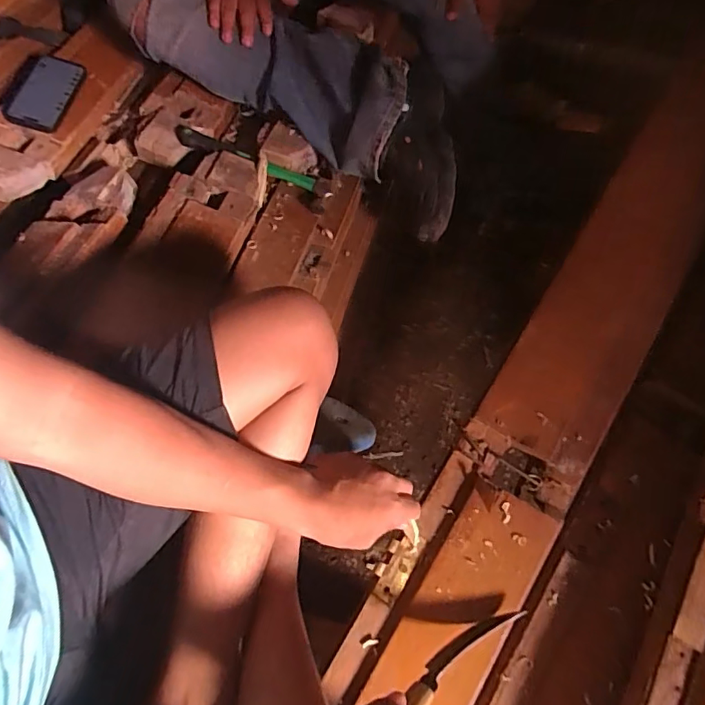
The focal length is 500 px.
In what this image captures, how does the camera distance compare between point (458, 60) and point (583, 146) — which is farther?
point (583, 146)

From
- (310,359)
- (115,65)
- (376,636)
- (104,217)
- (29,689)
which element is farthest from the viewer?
(115,65)

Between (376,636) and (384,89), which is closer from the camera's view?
(376,636)

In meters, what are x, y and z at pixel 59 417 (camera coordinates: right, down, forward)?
(-0.193, 0.042, 0.327)

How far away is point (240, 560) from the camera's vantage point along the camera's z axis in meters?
0.47

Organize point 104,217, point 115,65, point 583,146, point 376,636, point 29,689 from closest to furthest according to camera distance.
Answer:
point 29,689 → point 376,636 → point 104,217 → point 115,65 → point 583,146

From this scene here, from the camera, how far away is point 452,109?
103.0 cm

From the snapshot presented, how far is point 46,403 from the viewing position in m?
0.32

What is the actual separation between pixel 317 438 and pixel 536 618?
296 mm

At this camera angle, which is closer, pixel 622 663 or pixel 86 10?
pixel 622 663

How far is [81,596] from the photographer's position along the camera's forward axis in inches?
15.49

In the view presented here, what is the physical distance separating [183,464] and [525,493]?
1.230 ft

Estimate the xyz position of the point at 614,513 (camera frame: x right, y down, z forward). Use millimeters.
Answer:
(289, 177, 578)

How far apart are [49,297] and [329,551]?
58.0cm

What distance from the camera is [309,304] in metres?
0.49

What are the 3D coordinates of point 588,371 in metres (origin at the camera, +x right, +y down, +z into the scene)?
(0.275, 0.020, 0.602)

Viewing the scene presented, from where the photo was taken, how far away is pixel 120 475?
0.37m

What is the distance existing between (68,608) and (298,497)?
0.619 feet

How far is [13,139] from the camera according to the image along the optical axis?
0.81 metres

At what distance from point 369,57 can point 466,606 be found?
0.74 metres

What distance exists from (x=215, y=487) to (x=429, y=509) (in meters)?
0.26

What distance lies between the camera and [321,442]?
576 millimetres

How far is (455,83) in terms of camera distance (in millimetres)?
1006
